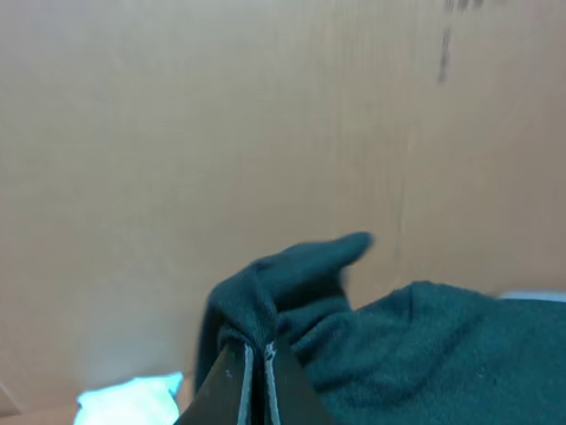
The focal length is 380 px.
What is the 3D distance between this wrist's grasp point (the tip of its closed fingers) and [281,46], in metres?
0.494

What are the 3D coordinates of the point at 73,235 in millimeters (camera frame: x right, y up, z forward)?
(-327, -36, 577)

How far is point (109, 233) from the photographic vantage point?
23.22 inches

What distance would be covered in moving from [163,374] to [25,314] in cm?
29.5

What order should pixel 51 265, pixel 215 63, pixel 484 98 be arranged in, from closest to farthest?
pixel 215 63, pixel 51 265, pixel 484 98

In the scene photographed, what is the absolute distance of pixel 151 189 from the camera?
57.1 cm

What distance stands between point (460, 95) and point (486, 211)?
0.260 meters

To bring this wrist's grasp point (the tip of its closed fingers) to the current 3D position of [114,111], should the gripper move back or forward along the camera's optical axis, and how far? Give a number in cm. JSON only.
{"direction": "forward", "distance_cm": 40.8}

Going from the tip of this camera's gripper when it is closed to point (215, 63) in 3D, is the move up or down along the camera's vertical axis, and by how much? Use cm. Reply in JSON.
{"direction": "up", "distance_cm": 23.3}

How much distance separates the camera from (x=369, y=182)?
668 mm

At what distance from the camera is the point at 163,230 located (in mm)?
611

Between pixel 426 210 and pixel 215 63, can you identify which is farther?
pixel 426 210

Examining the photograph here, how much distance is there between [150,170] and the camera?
555mm

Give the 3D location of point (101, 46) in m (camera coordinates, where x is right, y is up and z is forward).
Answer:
(-0.226, 0.207, 0.462)

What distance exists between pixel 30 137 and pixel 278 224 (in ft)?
1.286

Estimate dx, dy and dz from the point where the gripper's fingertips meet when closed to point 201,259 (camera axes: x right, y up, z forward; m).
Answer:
(-0.136, -0.047, 0.561)

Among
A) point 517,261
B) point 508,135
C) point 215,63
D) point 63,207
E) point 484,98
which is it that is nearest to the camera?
point 215,63

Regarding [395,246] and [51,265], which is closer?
[51,265]

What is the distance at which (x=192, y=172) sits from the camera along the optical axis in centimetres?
57.4

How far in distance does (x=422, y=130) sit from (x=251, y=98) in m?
0.293

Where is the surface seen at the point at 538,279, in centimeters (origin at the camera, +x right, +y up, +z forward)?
(58.5, -15.3, 90.9)

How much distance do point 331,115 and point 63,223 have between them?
1.449 ft

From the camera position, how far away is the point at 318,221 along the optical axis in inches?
26.73

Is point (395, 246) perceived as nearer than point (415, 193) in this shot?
No

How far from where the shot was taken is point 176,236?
2.039 feet

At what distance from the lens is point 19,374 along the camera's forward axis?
0.694 m

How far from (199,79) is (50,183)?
0.263 metres
